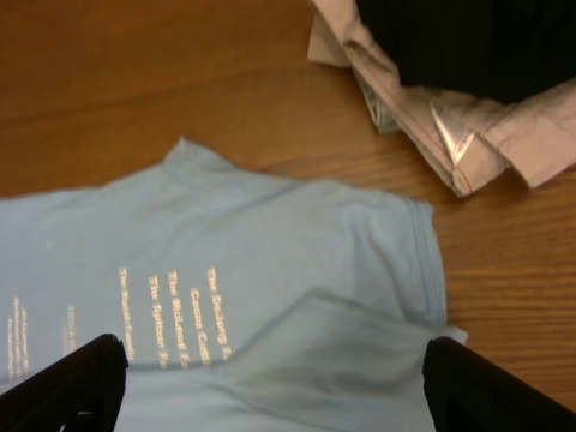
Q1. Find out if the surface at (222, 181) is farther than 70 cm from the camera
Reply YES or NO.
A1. NO

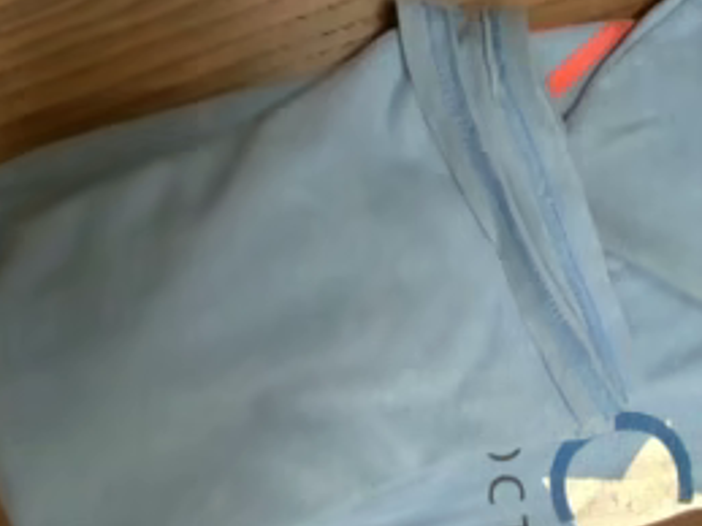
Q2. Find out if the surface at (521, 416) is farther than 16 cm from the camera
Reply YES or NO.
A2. YES

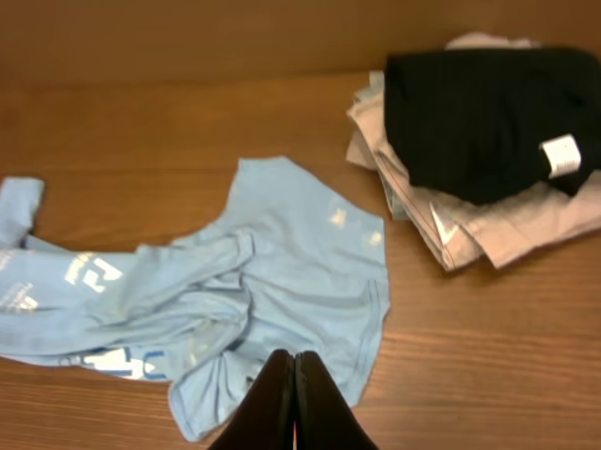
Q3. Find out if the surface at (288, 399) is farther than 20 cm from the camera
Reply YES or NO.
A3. NO

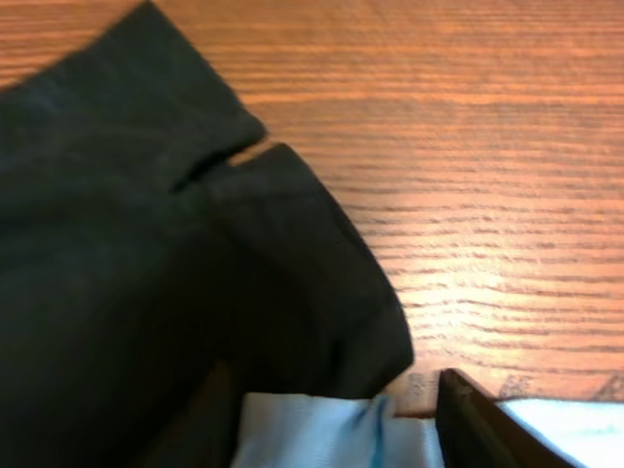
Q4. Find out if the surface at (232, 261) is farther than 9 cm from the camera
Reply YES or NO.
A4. YES

